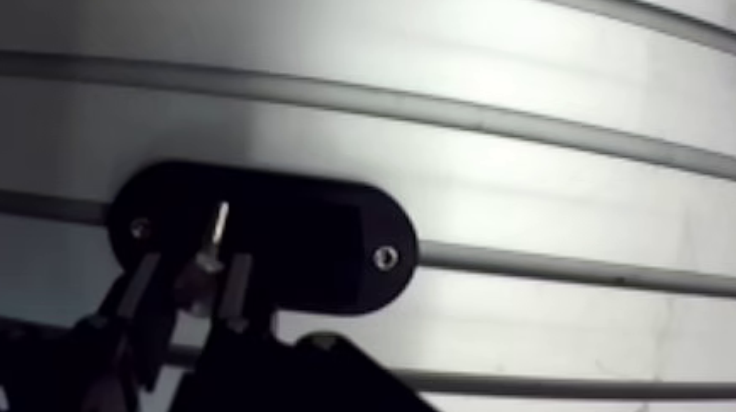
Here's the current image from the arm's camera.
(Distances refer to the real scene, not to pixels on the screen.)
A straight line from the point at (448,63) to the point at (599,183) would be 7 cm long.
The actual distance between the point at (289,175) and the point at (509,311) is close to 10 cm.
The distance between the lens and the point at (599,183) is 23 cm.
The range from the camera to the point at (350,168) is 22 cm.
The depth at the point at (239,7) is 20 cm.
Along the camera's viewing axis, the point at (289,175) is 22 cm out.
The point at (509,311) appears at a camera distance of 24 cm.
Straight-line distance, the point at (239,7) to the point at (350,168): 7 cm.
